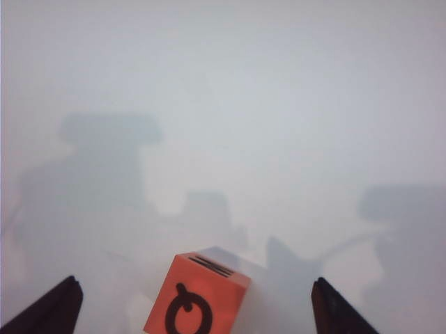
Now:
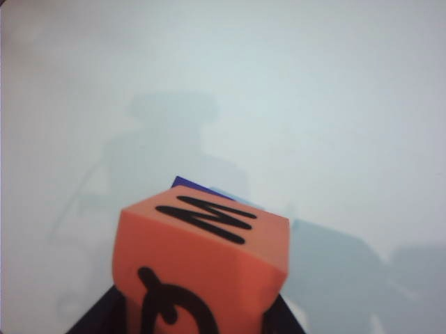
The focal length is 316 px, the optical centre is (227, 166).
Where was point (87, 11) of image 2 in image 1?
out of view
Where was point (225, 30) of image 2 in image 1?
out of view
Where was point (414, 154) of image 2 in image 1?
[95, 95]
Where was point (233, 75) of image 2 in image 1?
out of view
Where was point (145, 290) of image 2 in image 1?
moved
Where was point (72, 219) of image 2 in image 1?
out of view
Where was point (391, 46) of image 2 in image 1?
[72, 14]
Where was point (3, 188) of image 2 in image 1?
out of view
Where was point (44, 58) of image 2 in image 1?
out of view
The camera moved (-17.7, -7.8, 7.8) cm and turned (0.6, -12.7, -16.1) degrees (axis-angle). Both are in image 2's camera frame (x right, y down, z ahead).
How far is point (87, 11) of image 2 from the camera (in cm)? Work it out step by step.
Match in image 1: out of view, so can't triangulate
Depth by eye ≈ 40.1 cm
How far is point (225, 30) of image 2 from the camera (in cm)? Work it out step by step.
Match in image 1: out of view, so can't triangulate
Depth by eye ≈ 33.1 cm
